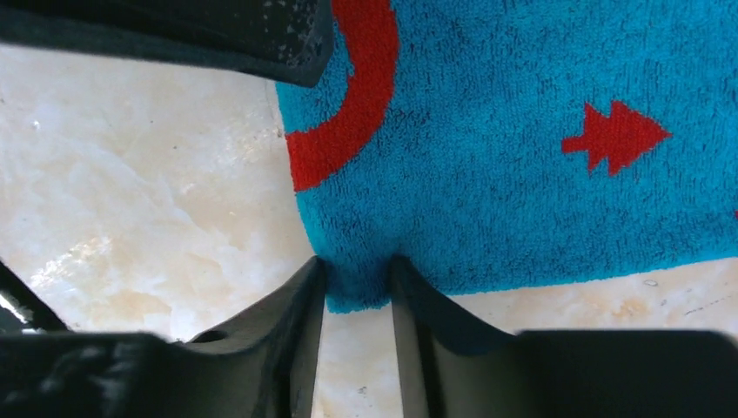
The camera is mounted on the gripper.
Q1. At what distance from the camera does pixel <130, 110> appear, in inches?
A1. It's about 5.1 inches away.

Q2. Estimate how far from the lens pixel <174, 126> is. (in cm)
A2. The depth is 13.2 centimeters.

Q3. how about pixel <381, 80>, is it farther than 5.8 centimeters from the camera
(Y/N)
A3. Y

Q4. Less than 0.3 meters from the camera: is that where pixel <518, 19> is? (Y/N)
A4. Y

